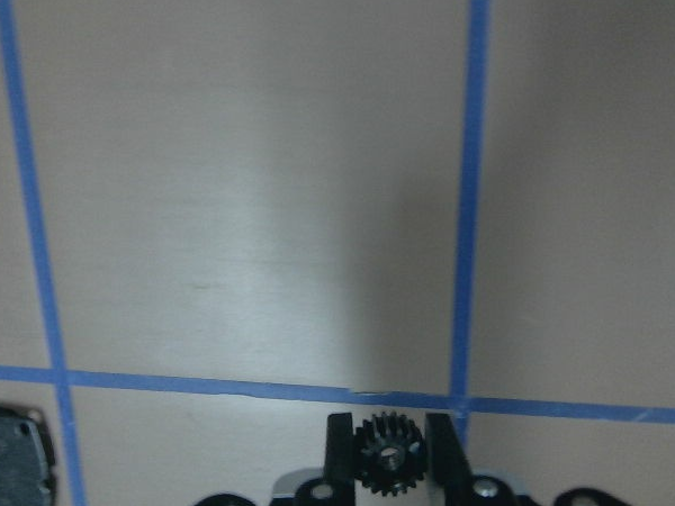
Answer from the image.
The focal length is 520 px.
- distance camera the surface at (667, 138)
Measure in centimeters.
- approximately 26 centimeters
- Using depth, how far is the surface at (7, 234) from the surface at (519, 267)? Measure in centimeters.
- approximately 29 centimeters
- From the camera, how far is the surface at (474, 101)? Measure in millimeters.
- approximately 261 millimeters
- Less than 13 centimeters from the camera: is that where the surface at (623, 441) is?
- no
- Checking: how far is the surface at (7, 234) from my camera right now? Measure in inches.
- approximately 12 inches
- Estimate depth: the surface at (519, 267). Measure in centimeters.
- approximately 28 centimeters
